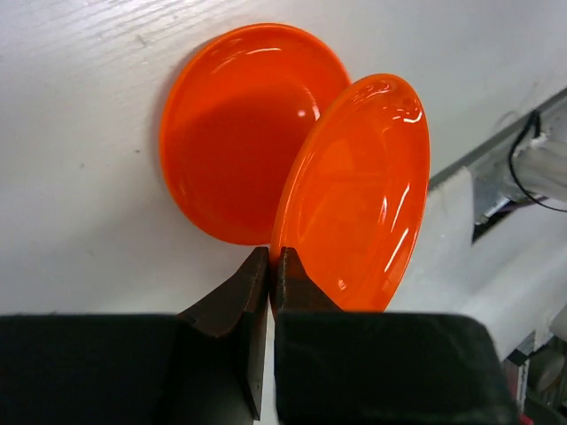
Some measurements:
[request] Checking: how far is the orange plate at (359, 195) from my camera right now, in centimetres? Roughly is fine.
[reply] 20
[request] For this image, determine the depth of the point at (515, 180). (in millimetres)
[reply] 404
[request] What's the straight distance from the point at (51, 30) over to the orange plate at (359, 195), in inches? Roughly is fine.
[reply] 7
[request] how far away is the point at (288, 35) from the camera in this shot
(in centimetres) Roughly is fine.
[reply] 22
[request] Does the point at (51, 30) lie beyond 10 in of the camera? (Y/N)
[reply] N.
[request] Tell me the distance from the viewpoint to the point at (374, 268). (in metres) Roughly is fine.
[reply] 0.22
